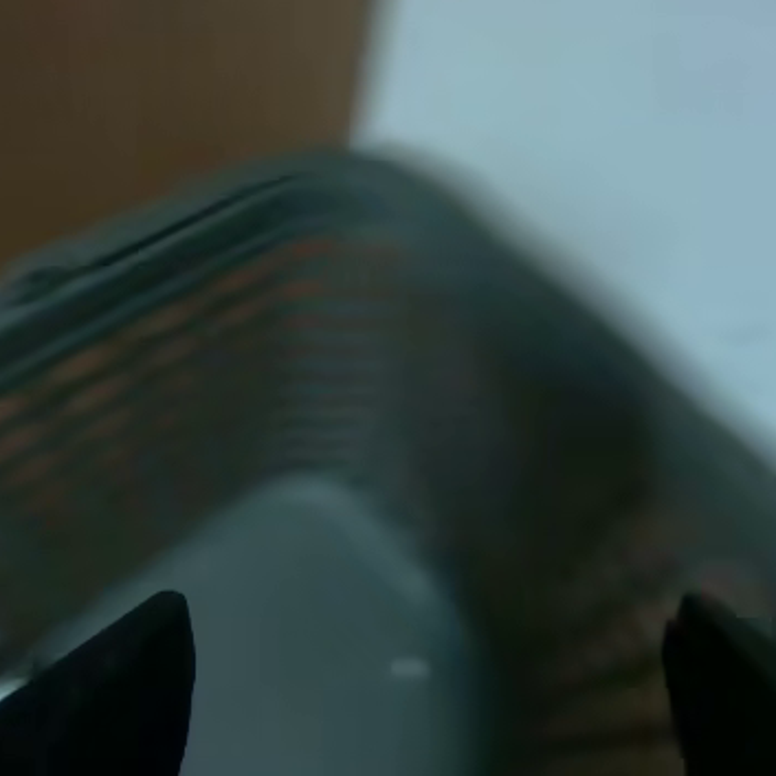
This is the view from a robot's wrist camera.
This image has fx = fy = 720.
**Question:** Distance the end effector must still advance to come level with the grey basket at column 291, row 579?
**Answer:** About 266 mm.

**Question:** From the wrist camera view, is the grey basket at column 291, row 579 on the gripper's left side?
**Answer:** Yes.

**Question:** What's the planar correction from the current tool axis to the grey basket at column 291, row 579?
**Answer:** 81 mm to the left; 227 mm down.

